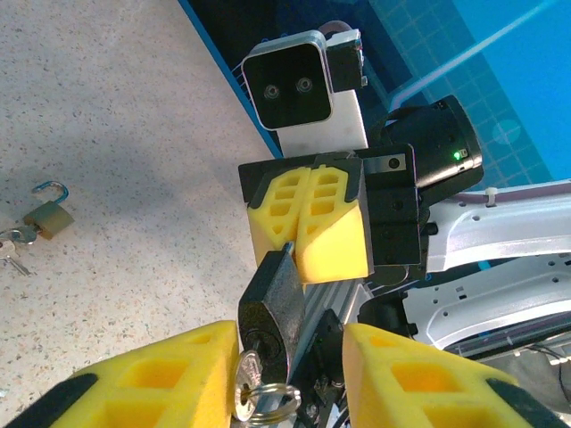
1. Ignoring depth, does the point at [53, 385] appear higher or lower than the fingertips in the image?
lower
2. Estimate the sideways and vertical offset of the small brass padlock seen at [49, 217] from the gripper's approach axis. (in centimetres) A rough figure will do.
19 centimetres left; 5 centimetres down
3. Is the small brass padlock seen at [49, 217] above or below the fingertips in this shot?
above
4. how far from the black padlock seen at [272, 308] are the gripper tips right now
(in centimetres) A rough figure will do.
roughly 1 centimetre
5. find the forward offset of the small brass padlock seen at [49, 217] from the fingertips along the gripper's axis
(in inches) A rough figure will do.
roughly 7 inches
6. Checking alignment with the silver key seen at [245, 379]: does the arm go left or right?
left
